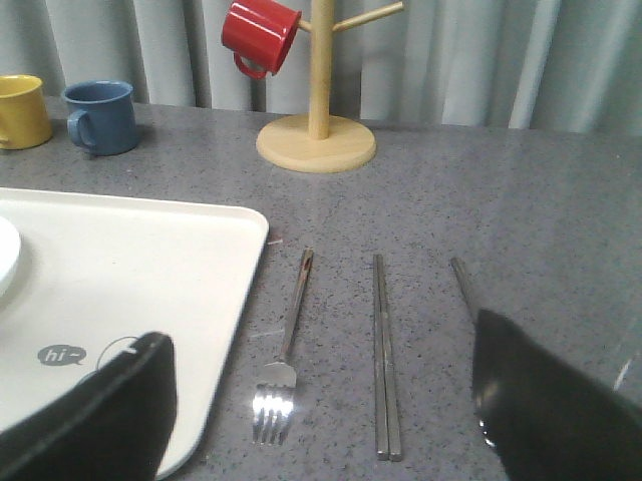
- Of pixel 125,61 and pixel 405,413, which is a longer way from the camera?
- Pixel 125,61
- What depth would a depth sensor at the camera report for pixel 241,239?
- About 44.5 cm
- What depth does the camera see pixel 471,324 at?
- About 37.0 cm
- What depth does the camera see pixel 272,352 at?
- About 34.2 cm
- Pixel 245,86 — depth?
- About 70.5 cm
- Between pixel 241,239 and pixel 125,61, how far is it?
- About 42.5 cm
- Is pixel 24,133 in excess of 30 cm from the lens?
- Yes
